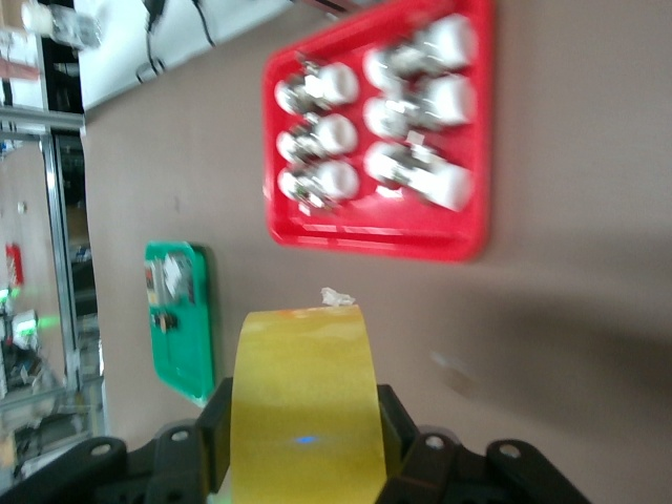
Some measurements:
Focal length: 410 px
Can you tell me which is farther away, the spot at (529, 29) or the spot at (387, 395)? My answer is the spot at (529, 29).
The spot at (32, 111) or the spot at (398, 223), which one's closer? It's the spot at (398, 223).
Need depth of the tape near (305, 405) from the camera. Roughly 13.0 cm from the viewpoint.
Camera distance of the spot at (110, 51)? The spot at (110, 51) sits about 105.6 cm away.
Give me the range from the camera to the spot at (191, 240). I'd estimate 83.6 cm.
